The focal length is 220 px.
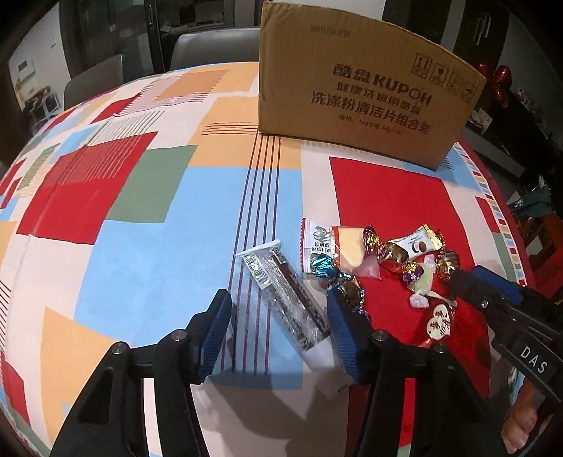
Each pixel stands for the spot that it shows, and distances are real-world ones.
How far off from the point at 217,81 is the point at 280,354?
17.67 inches

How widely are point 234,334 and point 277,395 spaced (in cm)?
4.7

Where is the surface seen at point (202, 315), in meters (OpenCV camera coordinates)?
(-0.035, 0.035, 0.092)

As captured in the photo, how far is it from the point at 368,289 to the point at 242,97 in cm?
31.8

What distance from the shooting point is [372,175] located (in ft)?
0.663

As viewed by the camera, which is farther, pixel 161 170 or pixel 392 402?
pixel 161 170

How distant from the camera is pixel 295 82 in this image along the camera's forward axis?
0.162m

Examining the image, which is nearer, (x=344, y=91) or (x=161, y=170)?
(x=344, y=91)

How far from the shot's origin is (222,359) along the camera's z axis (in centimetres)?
11.3

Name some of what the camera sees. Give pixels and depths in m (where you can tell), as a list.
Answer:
- clear wrapper (289, 302)
- open cardboard box (362, 98): 0.164 m

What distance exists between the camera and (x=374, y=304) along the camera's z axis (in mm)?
135

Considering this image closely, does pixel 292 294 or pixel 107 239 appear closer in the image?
pixel 292 294

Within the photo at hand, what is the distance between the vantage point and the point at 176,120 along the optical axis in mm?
245

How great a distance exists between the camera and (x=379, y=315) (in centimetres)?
13.0

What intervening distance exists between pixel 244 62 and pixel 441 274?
58.8 centimetres

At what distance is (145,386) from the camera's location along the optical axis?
0.096 m

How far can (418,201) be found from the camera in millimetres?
190

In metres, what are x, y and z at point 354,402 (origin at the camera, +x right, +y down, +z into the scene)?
(0.048, 0.103, 0.101)
